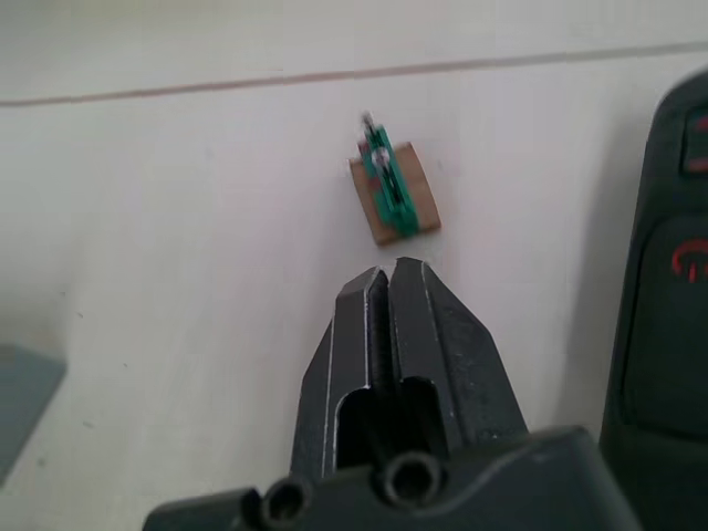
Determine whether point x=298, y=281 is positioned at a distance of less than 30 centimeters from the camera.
Yes.
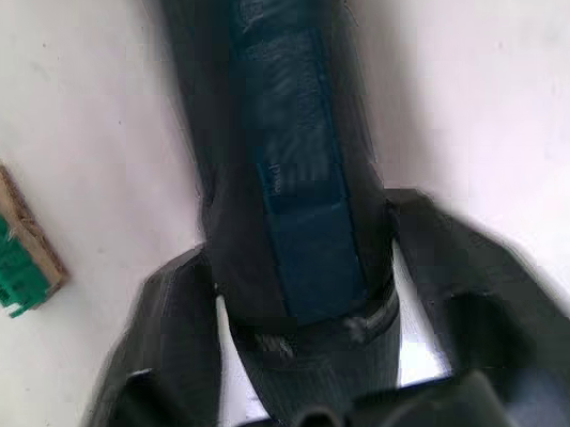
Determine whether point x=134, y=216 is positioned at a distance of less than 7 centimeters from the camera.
No.
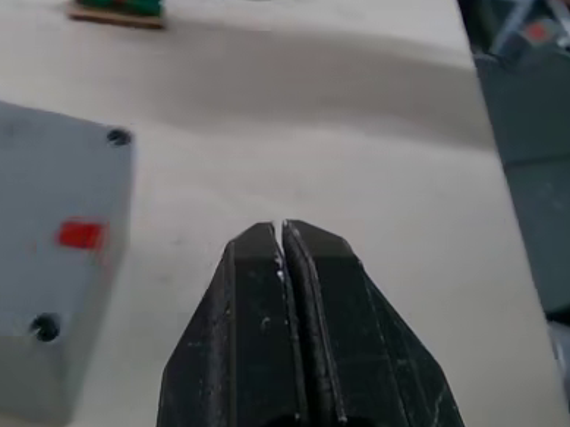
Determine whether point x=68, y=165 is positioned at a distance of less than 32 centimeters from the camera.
Yes.
